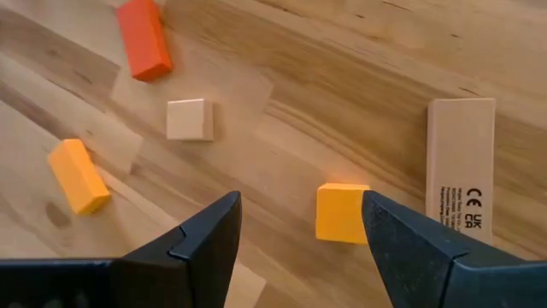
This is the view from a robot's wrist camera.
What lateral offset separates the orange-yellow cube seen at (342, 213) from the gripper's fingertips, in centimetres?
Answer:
Should be 2.8 centimetres to the right.
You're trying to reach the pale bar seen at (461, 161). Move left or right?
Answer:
Right.
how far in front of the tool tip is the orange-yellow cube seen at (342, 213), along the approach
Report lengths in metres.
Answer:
Around 0.050 metres forward.
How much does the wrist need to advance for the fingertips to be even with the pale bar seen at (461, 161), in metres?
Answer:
It's 0.046 metres.
